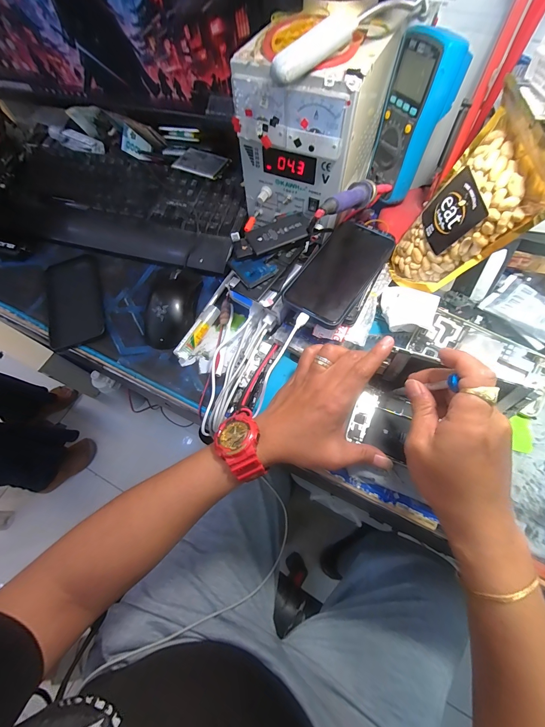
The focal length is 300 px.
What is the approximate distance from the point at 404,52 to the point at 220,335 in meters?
0.412

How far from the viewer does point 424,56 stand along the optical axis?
33.8 centimetres

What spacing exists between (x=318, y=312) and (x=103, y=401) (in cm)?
125.7

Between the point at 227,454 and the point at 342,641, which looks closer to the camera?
the point at 227,454

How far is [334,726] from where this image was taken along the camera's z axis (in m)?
0.381

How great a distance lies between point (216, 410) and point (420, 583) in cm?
46.2

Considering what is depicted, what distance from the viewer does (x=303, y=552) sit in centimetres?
98.7

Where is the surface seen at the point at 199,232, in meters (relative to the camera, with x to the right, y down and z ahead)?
(-0.112, -0.200, 0.456)

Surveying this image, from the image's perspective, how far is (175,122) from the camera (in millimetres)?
515

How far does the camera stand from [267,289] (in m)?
0.373

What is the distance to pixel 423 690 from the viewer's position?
1.358ft

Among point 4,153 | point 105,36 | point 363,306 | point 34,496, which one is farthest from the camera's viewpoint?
point 34,496

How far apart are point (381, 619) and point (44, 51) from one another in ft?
3.480

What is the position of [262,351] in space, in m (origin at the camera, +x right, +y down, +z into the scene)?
(-0.014, -0.016, 0.402)

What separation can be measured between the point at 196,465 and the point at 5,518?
131.0cm

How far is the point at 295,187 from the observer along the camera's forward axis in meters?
0.400

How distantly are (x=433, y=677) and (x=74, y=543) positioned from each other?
51.8 cm

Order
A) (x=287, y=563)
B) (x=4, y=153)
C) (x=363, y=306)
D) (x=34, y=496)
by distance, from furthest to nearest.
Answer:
(x=34, y=496)
(x=287, y=563)
(x=4, y=153)
(x=363, y=306)

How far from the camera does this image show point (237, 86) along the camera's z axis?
32.1cm

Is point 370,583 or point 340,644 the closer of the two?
point 340,644

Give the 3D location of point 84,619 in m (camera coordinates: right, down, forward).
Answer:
(-0.172, 0.234, 0.274)

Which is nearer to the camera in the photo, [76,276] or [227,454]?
[227,454]

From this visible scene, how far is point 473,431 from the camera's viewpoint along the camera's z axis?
0.698 feet
